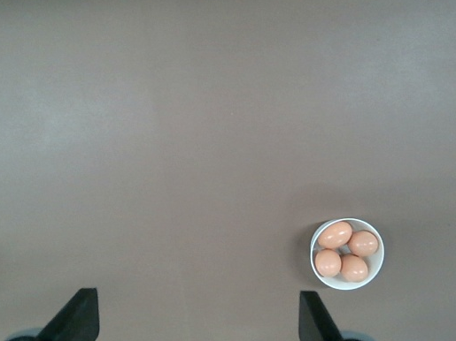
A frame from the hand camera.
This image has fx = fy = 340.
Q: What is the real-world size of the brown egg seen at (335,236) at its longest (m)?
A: 0.056 m
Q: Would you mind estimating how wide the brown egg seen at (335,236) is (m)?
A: 0.036 m
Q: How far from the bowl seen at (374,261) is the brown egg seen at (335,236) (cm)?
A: 7.6 cm
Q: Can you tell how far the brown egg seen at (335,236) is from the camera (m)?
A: 0.541 m
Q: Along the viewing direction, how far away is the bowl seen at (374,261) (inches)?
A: 21.4 in
